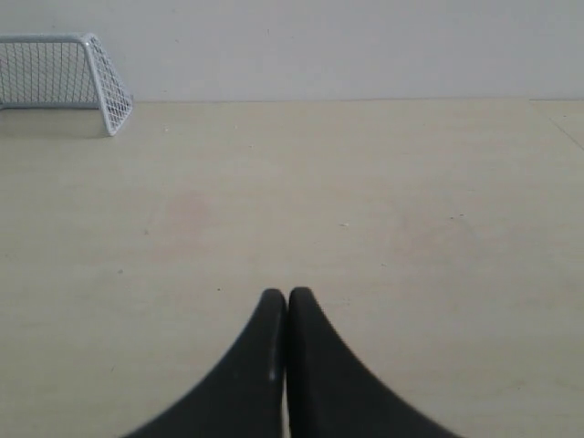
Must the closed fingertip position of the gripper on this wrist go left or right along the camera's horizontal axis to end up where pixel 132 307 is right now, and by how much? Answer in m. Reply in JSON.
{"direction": "left", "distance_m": 0.122}

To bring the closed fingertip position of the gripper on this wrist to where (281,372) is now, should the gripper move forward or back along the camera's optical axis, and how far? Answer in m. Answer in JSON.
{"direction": "back", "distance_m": 0.037}

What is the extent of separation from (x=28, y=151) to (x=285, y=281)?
1.262 ft

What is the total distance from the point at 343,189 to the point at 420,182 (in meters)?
0.085

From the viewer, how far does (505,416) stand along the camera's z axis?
276 mm

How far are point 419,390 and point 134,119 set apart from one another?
1.674 ft

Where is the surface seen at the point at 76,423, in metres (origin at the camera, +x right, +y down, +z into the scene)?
(-0.130, 0.135, 0.274)

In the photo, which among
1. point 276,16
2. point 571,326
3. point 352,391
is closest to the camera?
point 352,391

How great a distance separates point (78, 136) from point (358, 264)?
411mm

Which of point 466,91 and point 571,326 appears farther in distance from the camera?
point 466,91

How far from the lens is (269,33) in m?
0.609

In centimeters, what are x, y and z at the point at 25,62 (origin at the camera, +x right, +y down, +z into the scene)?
(-35.3, -18.4, 60.3)

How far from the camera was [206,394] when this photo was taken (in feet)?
0.229

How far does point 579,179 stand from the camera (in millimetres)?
493

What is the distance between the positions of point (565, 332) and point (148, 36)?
57.7cm

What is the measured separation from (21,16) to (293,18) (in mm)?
357

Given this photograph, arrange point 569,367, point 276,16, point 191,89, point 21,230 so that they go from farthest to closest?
point 191,89
point 276,16
point 21,230
point 569,367

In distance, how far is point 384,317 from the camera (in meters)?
0.340

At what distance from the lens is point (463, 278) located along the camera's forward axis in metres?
0.372

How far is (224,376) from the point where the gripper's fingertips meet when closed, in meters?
0.046

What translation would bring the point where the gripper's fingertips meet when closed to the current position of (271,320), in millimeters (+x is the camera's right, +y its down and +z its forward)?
(-4, -6, -24)

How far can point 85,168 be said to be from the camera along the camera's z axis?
52.1 cm

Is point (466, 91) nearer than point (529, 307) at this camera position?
No

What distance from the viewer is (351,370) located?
78 mm

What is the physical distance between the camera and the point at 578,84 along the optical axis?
66.0 centimetres

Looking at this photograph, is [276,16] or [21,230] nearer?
[21,230]

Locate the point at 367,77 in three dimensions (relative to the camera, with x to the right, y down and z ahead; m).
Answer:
(0.111, -0.179, 0.653)
